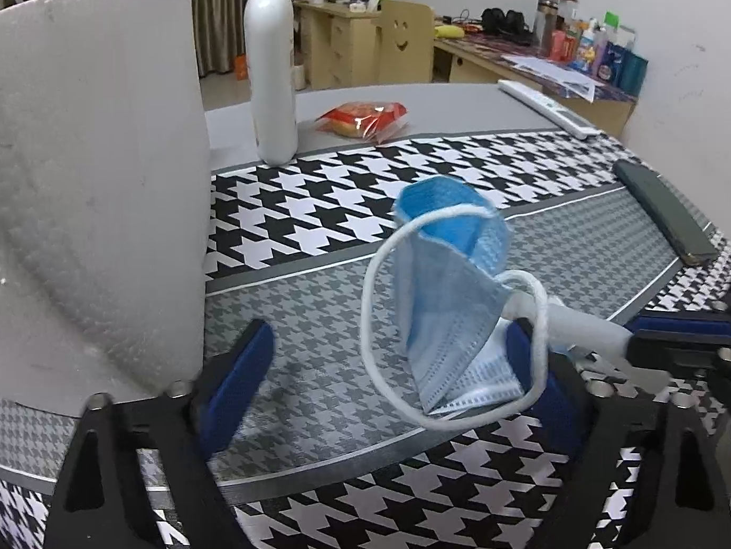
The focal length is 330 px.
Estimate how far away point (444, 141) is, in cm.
31.1
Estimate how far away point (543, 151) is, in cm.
32.6
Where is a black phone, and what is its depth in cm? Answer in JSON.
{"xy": [645, 186], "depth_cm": 27.9}
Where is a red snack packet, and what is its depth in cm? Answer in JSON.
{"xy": [375, 121], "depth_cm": 28.5}
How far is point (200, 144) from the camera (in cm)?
17.5
